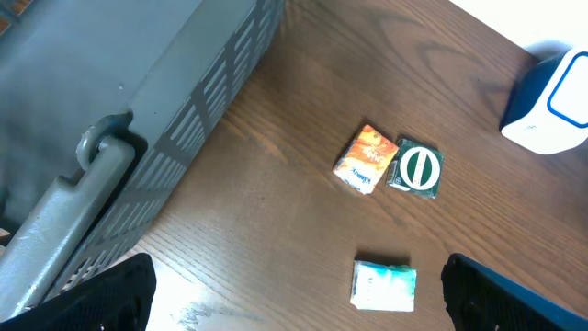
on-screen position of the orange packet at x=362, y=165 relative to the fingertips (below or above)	above
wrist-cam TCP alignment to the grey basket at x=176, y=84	left: 7.0 cm, up: 3.9 cm
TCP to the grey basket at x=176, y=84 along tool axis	10.8 cm
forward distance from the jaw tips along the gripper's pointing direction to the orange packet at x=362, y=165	26.2 cm
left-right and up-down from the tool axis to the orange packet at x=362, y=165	right: 8.2 cm, down: 8.9 cm
